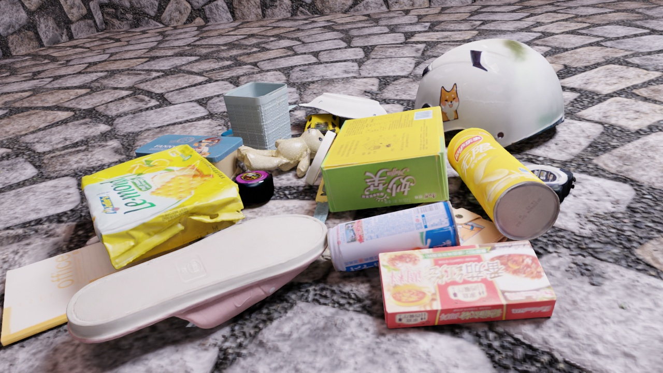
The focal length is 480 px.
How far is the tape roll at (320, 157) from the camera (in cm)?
71.2
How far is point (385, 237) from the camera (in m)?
0.48
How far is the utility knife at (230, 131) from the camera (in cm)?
100.2
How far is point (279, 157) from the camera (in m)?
0.74
